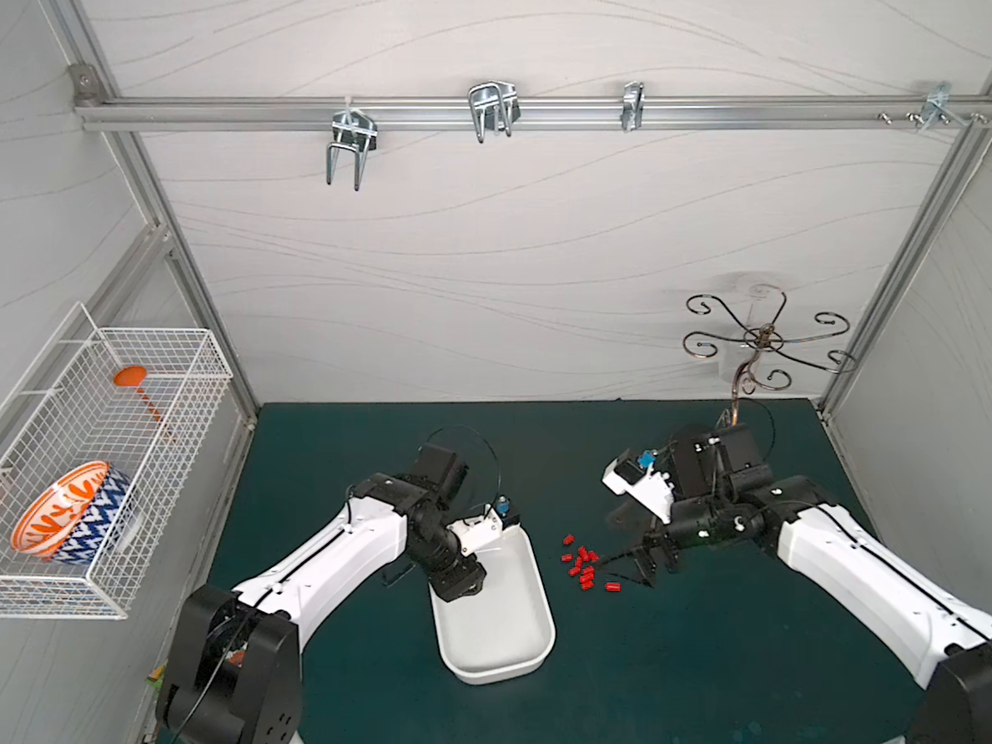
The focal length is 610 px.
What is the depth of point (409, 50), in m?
0.782
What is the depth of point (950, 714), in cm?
43.9
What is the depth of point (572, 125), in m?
0.803
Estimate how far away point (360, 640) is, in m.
0.847
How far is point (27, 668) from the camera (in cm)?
69.8
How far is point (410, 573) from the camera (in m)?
0.773
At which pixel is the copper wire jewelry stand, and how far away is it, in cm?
(764, 345), 87.9 cm
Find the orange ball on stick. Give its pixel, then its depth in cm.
(130, 377), 81.2 cm
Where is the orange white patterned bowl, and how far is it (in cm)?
(73, 523), 58.3 cm
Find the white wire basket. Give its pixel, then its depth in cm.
(62, 506), 66.2 cm
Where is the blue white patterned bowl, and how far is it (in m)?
(100, 529), 0.597 m
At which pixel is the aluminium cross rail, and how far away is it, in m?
(93, 111), 0.779 m
